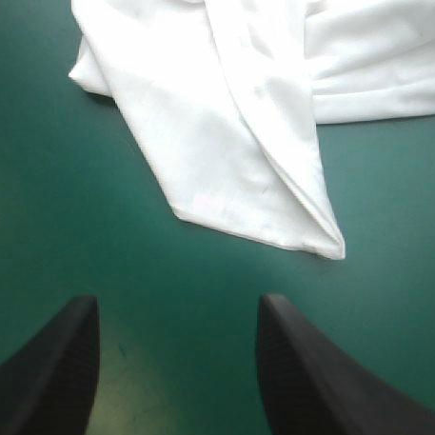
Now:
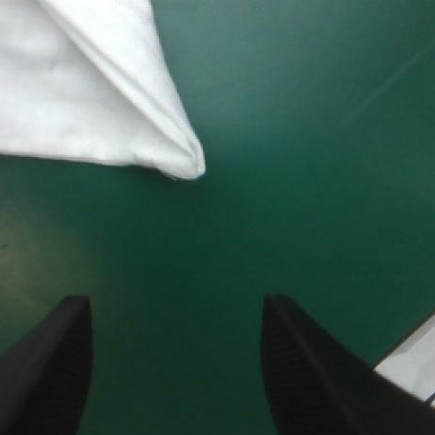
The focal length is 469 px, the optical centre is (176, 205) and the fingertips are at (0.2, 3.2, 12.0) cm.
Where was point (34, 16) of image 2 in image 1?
[261, 165]
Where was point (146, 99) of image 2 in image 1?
[316, 210]
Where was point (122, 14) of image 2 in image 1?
[307, 168]
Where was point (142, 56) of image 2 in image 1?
[316, 188]
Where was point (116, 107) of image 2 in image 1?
[295, 217]
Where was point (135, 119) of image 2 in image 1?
[305, 224]
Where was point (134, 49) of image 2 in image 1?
[312, 184]
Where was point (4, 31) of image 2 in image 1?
[245, 170]
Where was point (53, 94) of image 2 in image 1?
[261, 206]
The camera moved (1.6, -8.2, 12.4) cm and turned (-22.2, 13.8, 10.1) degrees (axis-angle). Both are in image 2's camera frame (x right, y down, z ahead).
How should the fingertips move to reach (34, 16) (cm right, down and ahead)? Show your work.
Same point in image 1: (261, 165)
Lens distortion: small
Corrected for the turn = (261, 165) rotated by (22.2, -13.8, -10.1) degrees = (123, -39)
Shift in x = 123 - 34 = 89 px
Pixels from centre = 123 - 176 = -53 px
Depth = (focal length × move right - pixels from centre × move ahead) / shift = (469 × 1.6 - (-53) × 12.4) / 89 = (750.4 - (-657.2)) / 89 = 1407.6 / 89 = 15.8 cm
Right of the camera = (x - centre x) × depth / focal length = (34 - 176) × 15.8 / 469 = -4.8 cm
Down from the camera = (y - centre y) × depth / focal length = (16 - 205) × 15.8 / 469 = -6.4 cm
Offset = (right, down, depth) - fingertips = (-4.8, -6.4, 15.8) - (0.2, 3.2, 12.0) = (-5.0, -9.6, 3.8) cm
Would closing now pinch that exact spot? no
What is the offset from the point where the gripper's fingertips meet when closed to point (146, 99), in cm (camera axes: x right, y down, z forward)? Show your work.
Same point in image 1: (316, 210)
Lens distortion: small
Corrected for the turn = (316, 210) rotated by (22.2, -13.8, -10.1) degrees = (187, 7)
Shift in y = 7 - 99 = -92 px
Pixels from centre = 7 - 205 = -198 px
Depth = (focal length × move down - pixels from centre × move ahead) / shift = (469 × (-8.2) - (-198) × 12.4) / (-92) = (-3845.8 - (-2455.2)) / (-92) = -1390.6 / (-92) = 15.1 cm
Right of the camera = (x - centre x) × depth / focal length = (146 - 176) × 15.1 / 469 = -1.0 cm
Down from the camera = (y - centre y) × depth / focal length = (99 - 205) × 15.1 / 469 = -3.4 cm
Offset = (right, down, depth) - fingertips = (-1.0, -3.4, 15.1) - (0.2, 3.2, 12.0) = (-1.2, -6.6, 3.1) cm
Would closing now pinch that exact spot? no
